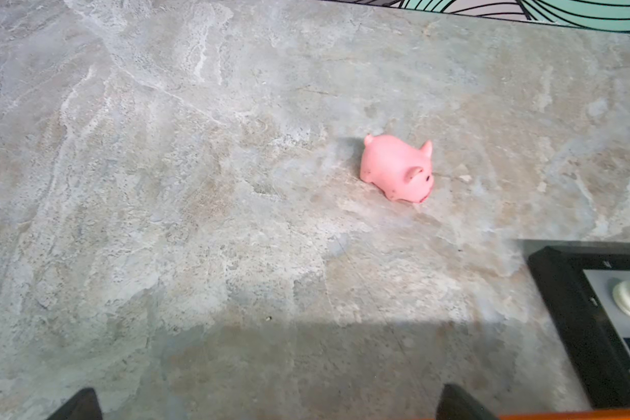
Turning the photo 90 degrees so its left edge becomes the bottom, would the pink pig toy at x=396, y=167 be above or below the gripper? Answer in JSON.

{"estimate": "above"}

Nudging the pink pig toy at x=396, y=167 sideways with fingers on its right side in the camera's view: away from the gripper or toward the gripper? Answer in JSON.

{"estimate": "toward the gripper"}

